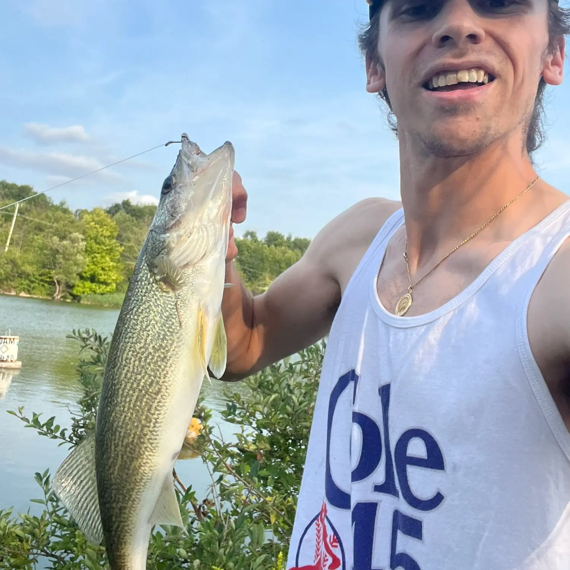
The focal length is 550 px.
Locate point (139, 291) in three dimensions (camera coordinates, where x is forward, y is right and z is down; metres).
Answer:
(1.93, -0.51, 0.02)

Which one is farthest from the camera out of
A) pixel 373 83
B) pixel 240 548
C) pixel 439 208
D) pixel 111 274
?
pixel 111 274

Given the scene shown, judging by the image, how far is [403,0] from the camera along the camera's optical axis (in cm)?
158

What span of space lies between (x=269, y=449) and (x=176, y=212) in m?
1.64

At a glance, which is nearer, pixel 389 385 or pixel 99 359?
pixel 389 385

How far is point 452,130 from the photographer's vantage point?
1.47 meters

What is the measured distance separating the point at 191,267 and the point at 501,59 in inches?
44.9

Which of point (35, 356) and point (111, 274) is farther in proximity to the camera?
point (111, 274)

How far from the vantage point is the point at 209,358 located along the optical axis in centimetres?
177

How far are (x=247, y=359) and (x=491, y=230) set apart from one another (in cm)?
102

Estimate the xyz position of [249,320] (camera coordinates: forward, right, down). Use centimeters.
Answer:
(210, -13, 14)

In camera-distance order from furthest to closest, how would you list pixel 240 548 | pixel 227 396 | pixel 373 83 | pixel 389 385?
pixel 227 396, pixel 240 548, pixel 373 83, pixel 389 385

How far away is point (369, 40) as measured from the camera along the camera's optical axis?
78.0 inches

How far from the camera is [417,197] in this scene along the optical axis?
1.68m

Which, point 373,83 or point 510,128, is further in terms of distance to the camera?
point 373,83

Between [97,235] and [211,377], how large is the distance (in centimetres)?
3400

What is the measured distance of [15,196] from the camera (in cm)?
5300

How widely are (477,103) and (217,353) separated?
1.06m

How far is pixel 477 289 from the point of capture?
1.28m

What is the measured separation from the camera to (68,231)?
33531 mm

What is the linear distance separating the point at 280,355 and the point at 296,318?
192 millimetres

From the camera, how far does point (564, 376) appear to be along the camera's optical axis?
110cm

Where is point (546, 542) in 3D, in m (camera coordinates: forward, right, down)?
(1.08, 0.51, 0.50)
